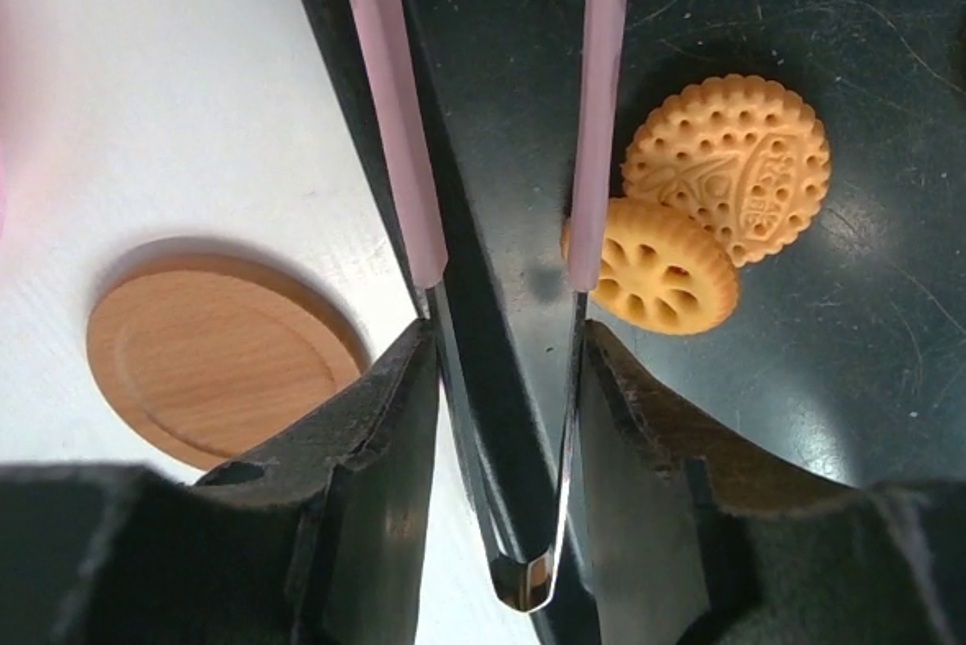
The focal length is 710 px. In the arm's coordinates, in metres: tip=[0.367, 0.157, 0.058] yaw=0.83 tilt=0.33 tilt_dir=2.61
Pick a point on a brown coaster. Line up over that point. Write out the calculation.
Brown coaster: at (223, 350)
Spot straight below the gripper: (522, 225)
Gap right in the image ≈ -0.090 m
Gap up in the image ≈ -0.046 m
Image right, in the arm's axes = (cos(yaw), sin(yaw)) = (cos(0.83), sin(0.83)) = (0.675, 0.738)
Image up, in the arm's axes = (-sin(yaw), cos(yaw)) = (-0.738, 0.675)
Move = gap right × image right + gap up × image up = -0.090 × (0.675, 0.738) + (-0.046) × (-0.738, 0.675) = (-0.027, -0.097) m
New position = tip + move = (0.367, 0.157) + (-0.027, -0.097) = (0.340, 0.060) m
Distance to move = √((-0.027)² + (-0.097)²) = 0.101 m
Lined up before the move (within 0.02 m)? 0.101 ≥ 0.02, so no
